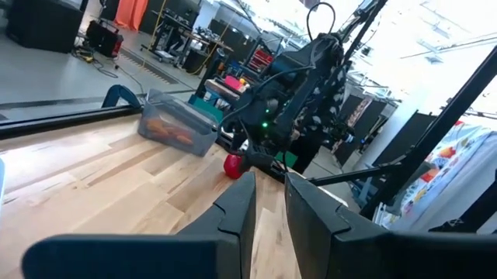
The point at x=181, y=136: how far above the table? roughly 30 millimetres
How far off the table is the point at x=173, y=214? roughly 0 millimetres
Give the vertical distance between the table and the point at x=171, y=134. roughly 26 millimetres
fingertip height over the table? roughly 239 millimetres
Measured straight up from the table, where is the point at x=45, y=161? roughly 0 millimetres
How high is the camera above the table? roughly 282 millimetres
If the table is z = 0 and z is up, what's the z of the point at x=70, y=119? roughly 16 millimetres
